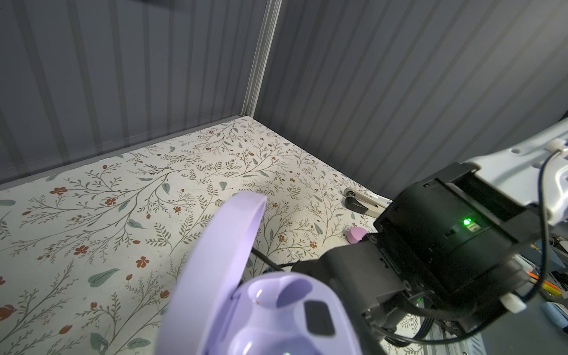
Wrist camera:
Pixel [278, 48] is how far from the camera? Approx. 0.732 m
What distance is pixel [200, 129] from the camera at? Approx. 0.627 m
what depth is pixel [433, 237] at Approx. 0.147 m
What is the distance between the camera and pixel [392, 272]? Approx. 0.152 m
